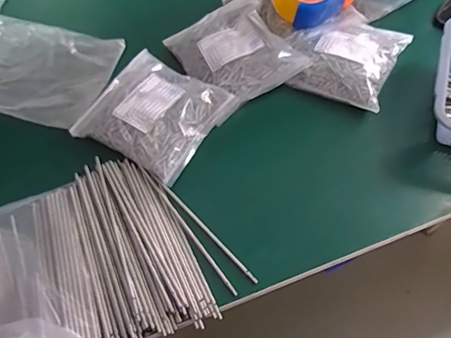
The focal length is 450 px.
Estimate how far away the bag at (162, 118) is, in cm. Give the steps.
Edges: (69, 131), (235, 102)
Real span ~ 27.3 cm
Span in pixels = sqrt((235 - 69)**2 + (131 - 102)**2) = 169 px
Depth = focal length * real span / span in pixels = 450 * 27.3 / 169 = 72.7 cm
